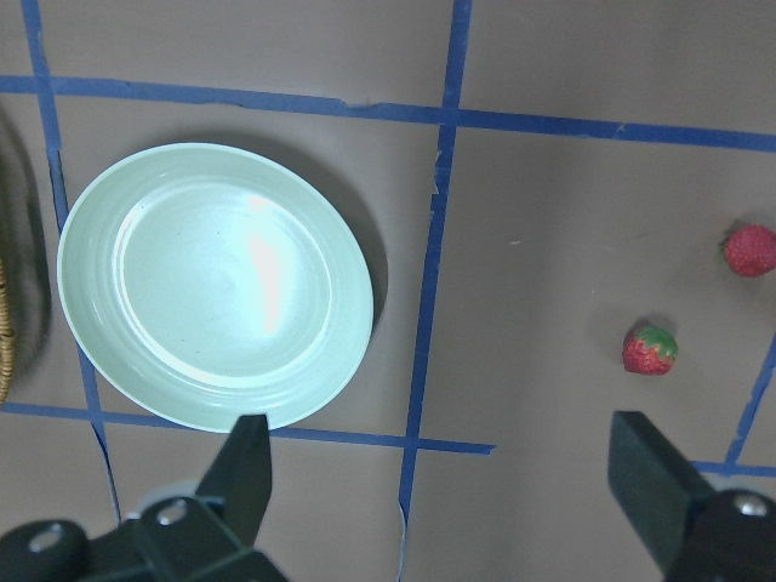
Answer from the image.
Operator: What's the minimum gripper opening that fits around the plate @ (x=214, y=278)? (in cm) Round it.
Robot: 20cm.
